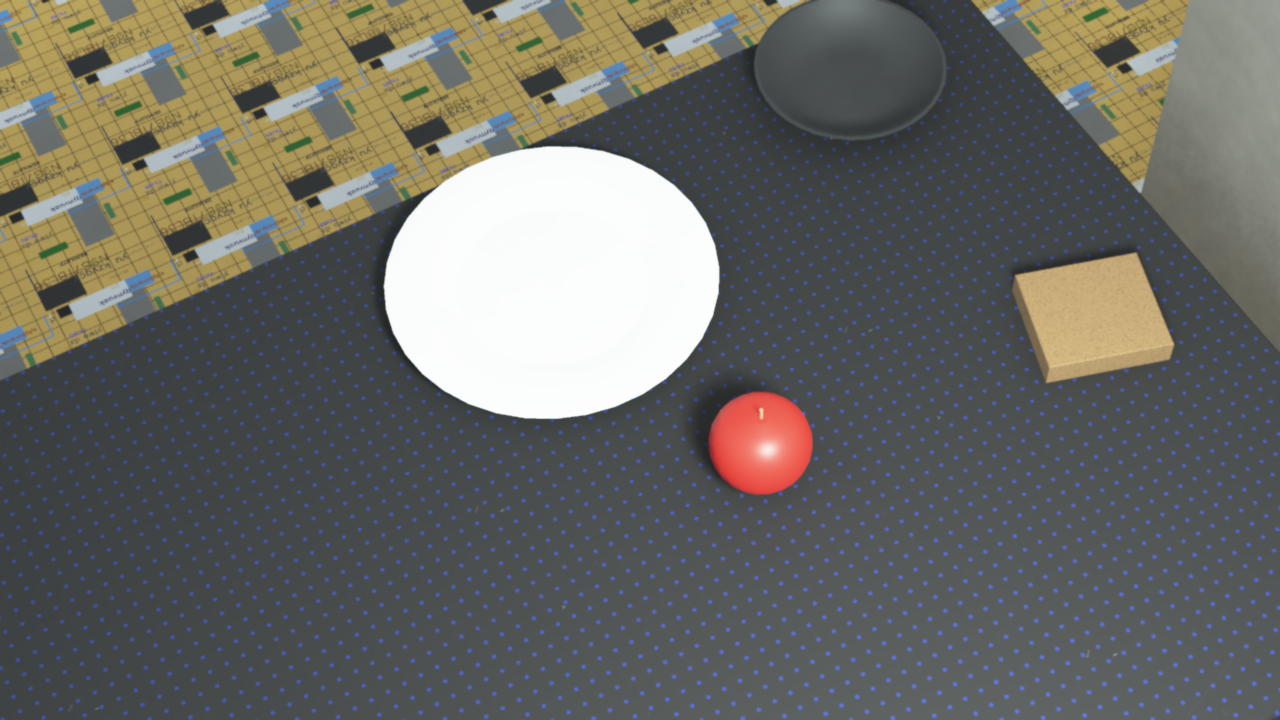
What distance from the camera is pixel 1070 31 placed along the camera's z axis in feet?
9.65

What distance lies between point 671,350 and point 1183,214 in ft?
2.93

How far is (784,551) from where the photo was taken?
1.61 m

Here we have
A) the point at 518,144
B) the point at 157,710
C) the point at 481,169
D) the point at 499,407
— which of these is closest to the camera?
the point at 157,710

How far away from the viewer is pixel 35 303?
2.75m

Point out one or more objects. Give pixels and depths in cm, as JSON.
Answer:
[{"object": "plate", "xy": [551, 282], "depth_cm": 173.8}, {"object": "bowl", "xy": [850, 68], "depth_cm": 184.9}]

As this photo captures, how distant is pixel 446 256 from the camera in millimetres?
1749

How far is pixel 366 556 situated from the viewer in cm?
161.4

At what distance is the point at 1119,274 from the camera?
1.71 metres

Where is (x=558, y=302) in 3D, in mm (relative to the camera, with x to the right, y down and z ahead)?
(-62, -44, 1727)

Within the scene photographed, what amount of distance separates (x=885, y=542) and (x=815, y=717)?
14.5cm

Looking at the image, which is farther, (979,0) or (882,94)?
(979,0)

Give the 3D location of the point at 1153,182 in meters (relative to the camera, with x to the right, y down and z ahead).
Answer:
(0.544, -0.188, 2.410)

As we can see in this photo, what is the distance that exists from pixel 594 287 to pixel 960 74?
14.26 inches

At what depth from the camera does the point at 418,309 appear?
1.72 m

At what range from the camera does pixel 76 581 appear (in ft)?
5.28

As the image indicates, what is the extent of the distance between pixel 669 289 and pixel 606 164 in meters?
0.13

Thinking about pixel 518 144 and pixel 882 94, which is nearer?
pixel 882 94
